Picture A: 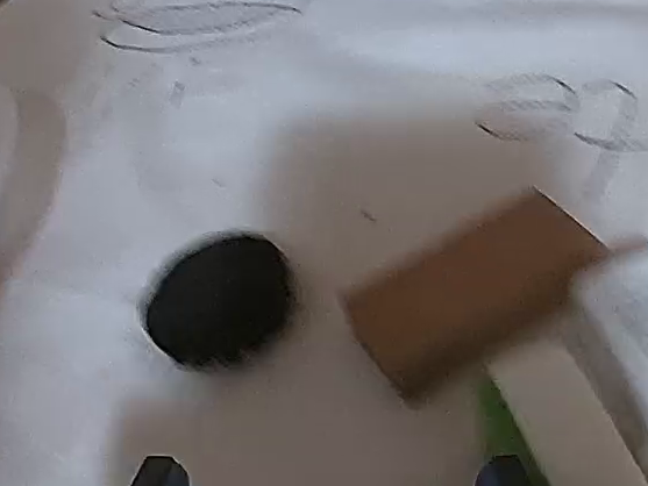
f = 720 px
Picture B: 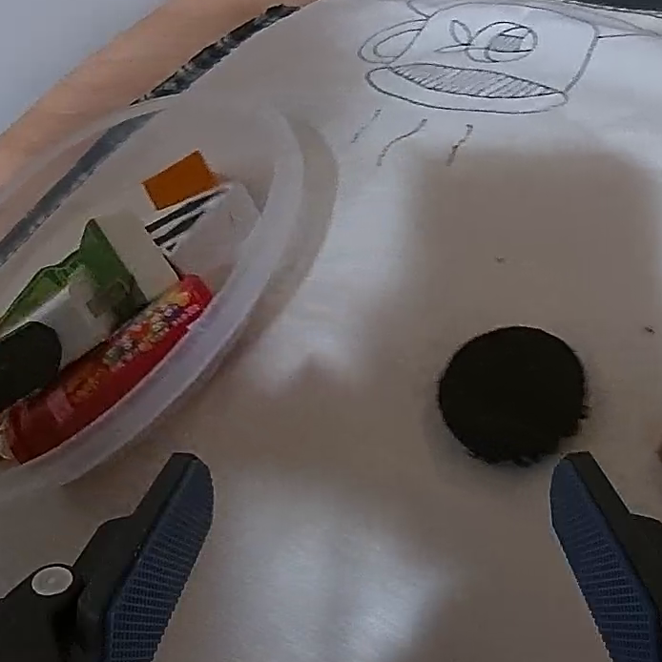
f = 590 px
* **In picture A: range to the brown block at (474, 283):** 164 mm.
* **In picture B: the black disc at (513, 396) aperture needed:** 41 mm.
